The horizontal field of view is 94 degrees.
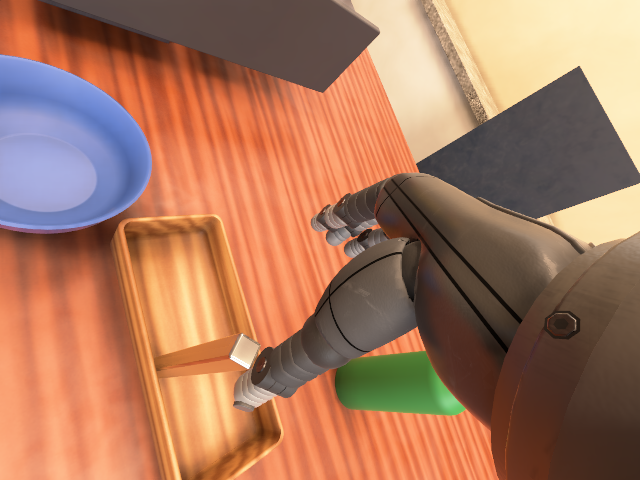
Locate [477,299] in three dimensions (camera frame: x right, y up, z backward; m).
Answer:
(0.029, -0.011, -0.055)

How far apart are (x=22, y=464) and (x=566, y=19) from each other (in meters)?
2.362

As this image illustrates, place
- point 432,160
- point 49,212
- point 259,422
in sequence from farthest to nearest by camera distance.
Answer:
point 432,160
point 259,422
point 49,212

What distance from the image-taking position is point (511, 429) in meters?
0.040

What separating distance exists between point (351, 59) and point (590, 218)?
178.1 cm

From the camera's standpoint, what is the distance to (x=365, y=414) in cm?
38.9

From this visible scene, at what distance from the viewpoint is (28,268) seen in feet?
0.749

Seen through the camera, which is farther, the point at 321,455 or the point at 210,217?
the point at 321,455

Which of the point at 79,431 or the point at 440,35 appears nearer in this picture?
the point at 79,431

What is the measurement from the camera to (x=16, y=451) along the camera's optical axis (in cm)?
19.4

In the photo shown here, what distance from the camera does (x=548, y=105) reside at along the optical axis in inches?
42.77

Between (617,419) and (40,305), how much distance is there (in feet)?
1.021

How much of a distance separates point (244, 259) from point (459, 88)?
1.746m

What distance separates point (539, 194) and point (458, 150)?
1.191 ft

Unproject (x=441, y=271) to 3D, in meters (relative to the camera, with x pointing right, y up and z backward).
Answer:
(0.026, -0.007, -0.064)

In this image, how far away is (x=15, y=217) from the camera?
0.223 metres

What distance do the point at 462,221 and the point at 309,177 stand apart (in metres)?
0.427

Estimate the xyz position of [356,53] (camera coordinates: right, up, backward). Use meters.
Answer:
(0.051, 0.262, -0.421)

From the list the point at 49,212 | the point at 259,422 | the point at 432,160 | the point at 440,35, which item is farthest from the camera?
the point at 440,35

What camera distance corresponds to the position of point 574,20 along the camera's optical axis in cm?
151.9

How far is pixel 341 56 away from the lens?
0.417 m

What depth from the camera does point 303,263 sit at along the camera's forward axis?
0.410 metres

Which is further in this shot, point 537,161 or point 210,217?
point 537,161
